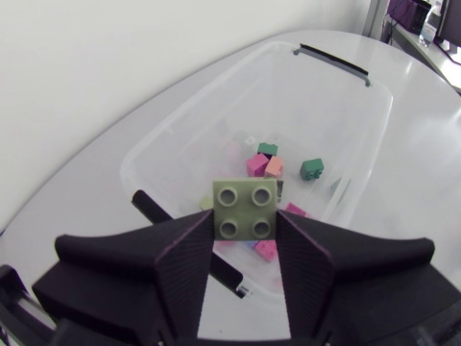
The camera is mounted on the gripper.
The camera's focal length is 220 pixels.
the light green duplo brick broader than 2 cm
Yes.
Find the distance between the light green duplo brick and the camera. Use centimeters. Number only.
10.7
